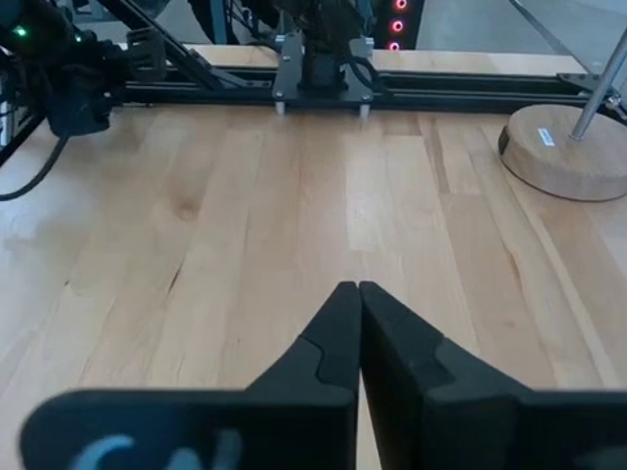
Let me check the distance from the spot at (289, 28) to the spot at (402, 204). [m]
About 0.243m, straight-line.
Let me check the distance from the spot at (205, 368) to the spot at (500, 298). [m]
About 0.243m, straight-line.
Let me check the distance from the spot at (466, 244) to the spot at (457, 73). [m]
About 0.328m, straight-line.
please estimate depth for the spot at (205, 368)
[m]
About 0.297m from the camera.
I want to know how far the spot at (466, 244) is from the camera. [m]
It's about 0.396m away.
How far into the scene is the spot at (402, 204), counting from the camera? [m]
0.432m or so.
